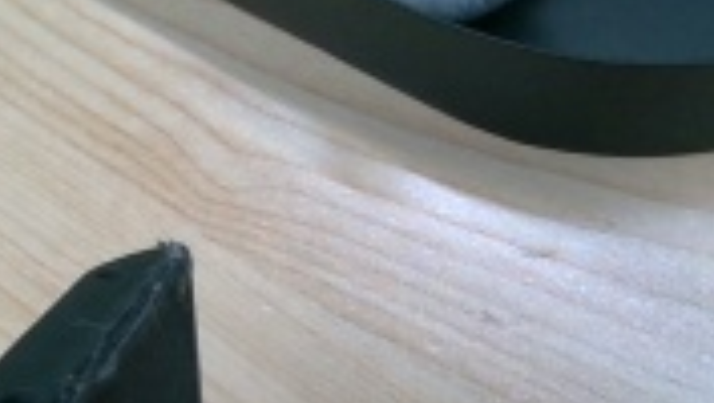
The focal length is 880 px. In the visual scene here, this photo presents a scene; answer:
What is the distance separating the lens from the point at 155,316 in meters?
0.09

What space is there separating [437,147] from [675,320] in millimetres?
57

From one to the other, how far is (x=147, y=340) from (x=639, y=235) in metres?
0.11

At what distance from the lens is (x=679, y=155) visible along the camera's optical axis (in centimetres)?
16.7

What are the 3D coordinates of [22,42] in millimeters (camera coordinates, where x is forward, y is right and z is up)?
(207, -76, 36)

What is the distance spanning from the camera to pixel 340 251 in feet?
0.55

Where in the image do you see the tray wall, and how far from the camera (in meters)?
(683, 94), 0.149 meters

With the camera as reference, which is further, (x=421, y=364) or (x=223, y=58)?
(x=223, y=58)

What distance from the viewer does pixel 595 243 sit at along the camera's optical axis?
161 mm

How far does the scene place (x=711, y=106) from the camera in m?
0.15

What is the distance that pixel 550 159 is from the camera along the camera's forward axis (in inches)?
6.76

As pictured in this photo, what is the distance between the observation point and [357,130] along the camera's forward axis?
7.15 inches

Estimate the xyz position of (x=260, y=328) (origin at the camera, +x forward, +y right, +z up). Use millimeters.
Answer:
(164, -18, -24)

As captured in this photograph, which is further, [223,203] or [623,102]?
[223,203]

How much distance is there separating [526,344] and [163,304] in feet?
0.28

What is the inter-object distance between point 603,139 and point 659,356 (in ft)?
0.14

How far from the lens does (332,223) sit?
0.17 meters
